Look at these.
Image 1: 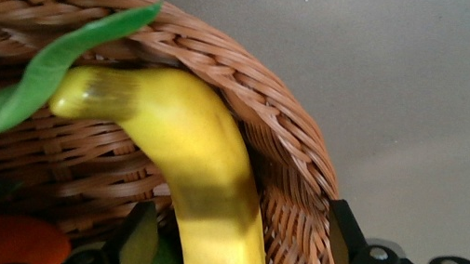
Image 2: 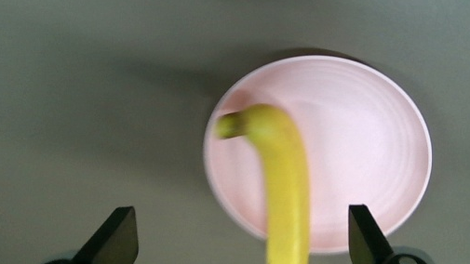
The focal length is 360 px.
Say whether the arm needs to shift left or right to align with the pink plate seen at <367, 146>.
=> right
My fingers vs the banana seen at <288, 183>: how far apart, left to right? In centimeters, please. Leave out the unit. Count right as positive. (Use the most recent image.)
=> 3.1
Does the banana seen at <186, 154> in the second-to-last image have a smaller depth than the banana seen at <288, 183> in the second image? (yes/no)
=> Yes
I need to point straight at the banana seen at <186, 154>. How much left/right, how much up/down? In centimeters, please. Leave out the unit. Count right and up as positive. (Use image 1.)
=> [-2.0, 3.4]
